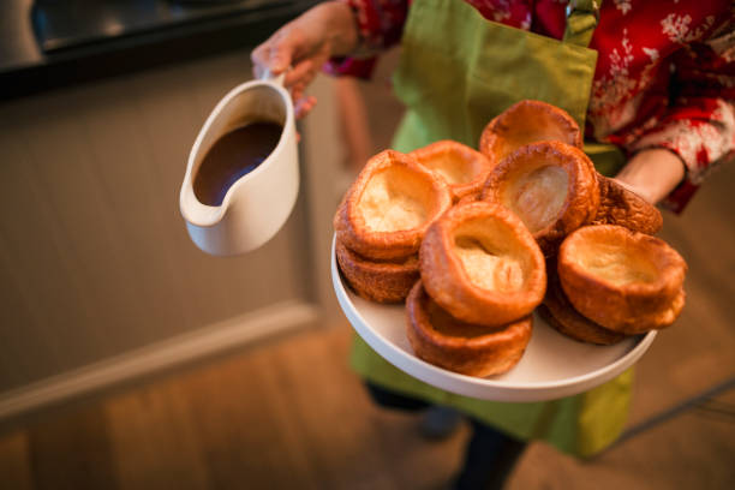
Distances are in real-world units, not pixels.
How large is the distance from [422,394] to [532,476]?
60 centimetres

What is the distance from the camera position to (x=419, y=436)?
1.64m

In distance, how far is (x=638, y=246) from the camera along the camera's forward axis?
56cm

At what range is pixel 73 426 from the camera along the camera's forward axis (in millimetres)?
1641

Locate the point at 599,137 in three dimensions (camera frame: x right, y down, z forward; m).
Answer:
(0.32, -0.15, 0.78)

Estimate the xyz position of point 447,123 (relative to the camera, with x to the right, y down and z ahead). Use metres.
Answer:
(0.12, -0.19, 0.86)

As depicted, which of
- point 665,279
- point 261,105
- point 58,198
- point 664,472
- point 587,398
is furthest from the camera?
point 664,472

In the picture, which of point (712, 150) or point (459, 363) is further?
point (712, 150)

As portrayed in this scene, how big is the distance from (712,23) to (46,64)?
3.39 ft

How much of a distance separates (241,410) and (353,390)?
0.34m

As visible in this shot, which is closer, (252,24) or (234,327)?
(252,24)

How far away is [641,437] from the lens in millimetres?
1595

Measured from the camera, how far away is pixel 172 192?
1.32 metres

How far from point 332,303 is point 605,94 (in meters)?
1.20

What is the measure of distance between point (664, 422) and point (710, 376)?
9.0 inches

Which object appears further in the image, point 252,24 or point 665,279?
point 252,24

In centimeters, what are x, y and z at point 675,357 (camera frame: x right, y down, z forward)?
(95, 35, 173)

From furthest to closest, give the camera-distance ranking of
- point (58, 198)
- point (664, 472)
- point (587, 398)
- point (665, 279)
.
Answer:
1. point (664, 472)
2. point (58, 198)
3. point (587, 398)
4. point (665, 279)

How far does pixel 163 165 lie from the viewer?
4.15ft

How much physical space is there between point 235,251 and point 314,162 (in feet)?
2.60

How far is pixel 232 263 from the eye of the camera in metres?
1.57

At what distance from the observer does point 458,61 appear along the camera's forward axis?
2.58 ft

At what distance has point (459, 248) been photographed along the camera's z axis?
0.56 meters
